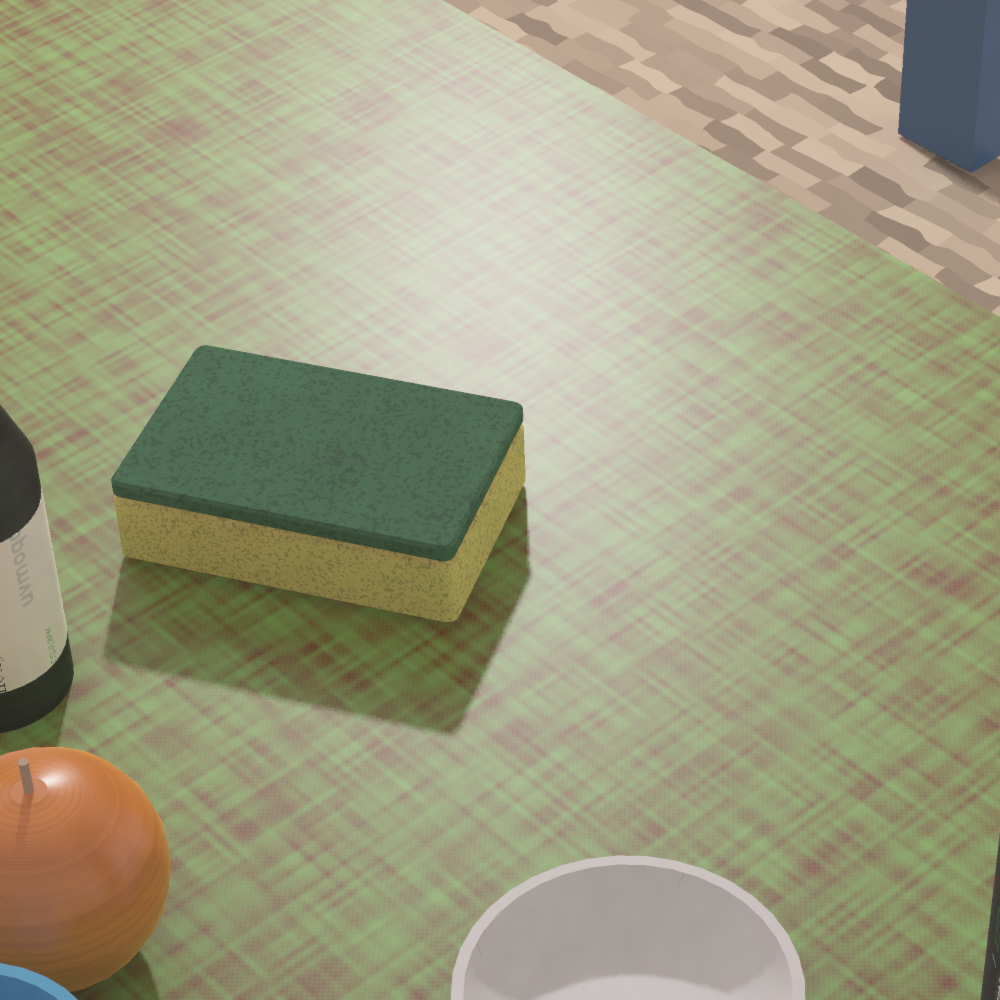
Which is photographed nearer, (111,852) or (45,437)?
(111,852)

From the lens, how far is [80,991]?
0.730m

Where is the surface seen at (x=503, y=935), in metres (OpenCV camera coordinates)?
(0.001, 0.108, 0.721)

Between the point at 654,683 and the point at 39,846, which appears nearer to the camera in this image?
the point at 39,846

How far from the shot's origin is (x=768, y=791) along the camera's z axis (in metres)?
0.774

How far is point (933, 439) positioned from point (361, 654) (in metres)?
0.191

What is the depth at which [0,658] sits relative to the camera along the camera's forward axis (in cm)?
78.2

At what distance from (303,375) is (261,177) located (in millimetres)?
152

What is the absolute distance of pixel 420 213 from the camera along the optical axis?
97.7 cm

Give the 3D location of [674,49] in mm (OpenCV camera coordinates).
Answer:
(136, -351, 2270)

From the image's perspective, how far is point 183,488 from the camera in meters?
0.828

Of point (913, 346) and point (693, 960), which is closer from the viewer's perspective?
point (693, 960)

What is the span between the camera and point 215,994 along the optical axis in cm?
72.8

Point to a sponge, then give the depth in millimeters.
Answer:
(322, 482), 828 millimeters

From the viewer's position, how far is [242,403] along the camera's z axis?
85.6cm

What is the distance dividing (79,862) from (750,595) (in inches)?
8.91

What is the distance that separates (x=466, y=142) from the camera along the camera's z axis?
39.69 inches

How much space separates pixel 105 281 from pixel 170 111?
0.100 metres
